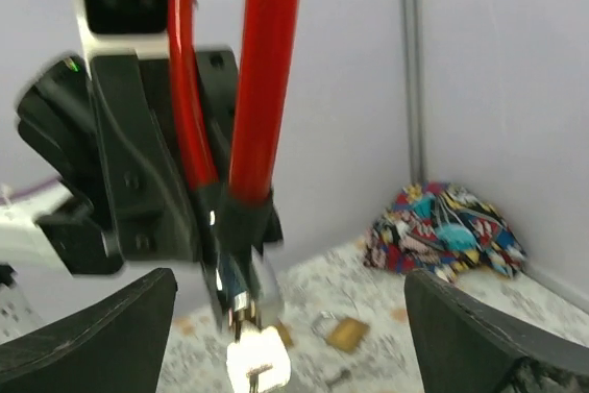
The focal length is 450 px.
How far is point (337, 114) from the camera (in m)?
0.920
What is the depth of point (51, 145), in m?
0.290
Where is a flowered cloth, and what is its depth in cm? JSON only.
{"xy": [440, 231], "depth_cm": 86.9}
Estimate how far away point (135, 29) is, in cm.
23.3
